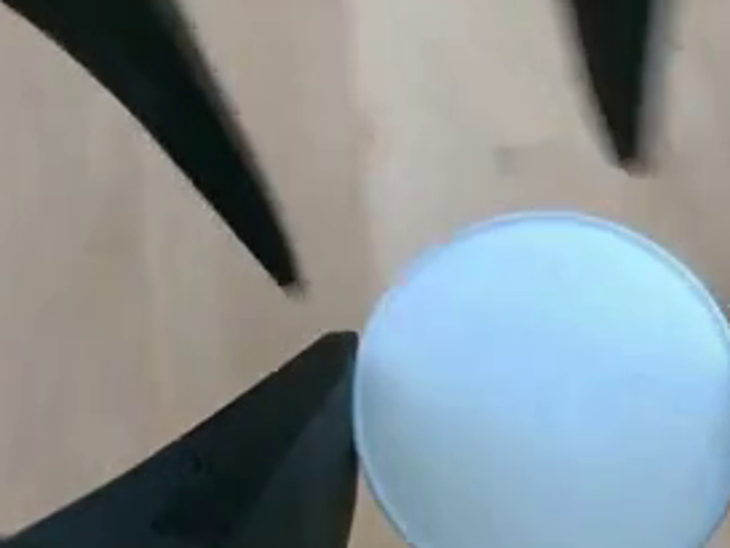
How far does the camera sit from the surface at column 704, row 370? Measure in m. 0.095m
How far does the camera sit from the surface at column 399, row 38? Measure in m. 0.332m
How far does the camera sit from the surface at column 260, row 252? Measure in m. 0.150m
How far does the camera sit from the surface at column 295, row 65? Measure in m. 0.323m
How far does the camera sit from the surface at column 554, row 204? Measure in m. 0.303m
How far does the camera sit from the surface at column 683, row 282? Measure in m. 0.099m
